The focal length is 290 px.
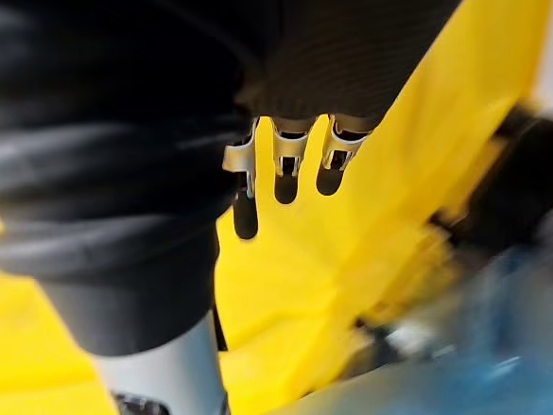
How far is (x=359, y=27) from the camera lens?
0.182 feet

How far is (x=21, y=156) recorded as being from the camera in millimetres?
39

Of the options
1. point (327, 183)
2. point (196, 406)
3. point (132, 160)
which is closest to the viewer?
point (132, 160)

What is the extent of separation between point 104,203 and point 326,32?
1.98 inches

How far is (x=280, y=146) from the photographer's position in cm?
13.0

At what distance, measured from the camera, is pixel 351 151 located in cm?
13.3

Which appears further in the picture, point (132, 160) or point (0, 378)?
point (0, 378)

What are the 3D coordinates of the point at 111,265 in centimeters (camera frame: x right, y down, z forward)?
(-2.8, 1.0, 4.7)

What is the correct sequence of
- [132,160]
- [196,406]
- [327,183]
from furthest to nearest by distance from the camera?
[327,183]
[196,406]
[132,160]

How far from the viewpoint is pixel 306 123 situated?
10.8cm

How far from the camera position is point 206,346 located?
0.07 m

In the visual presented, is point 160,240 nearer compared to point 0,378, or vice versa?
point 160,240

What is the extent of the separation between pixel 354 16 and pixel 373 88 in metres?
0.03

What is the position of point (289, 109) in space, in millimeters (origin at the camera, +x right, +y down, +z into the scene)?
(3, -26, 77)

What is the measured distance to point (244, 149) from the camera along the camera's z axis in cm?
12.7

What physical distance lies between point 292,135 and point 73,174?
0.305ft

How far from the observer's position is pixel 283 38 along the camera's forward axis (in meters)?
0.05

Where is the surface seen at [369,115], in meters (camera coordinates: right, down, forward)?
(0.028, -0.028, 0.087)

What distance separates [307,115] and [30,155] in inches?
2.48

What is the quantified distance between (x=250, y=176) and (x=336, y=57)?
8.6 centimetres

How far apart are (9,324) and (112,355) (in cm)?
18.6

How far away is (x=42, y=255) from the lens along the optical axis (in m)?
0.04

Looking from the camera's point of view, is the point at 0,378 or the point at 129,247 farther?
the point at 0,378
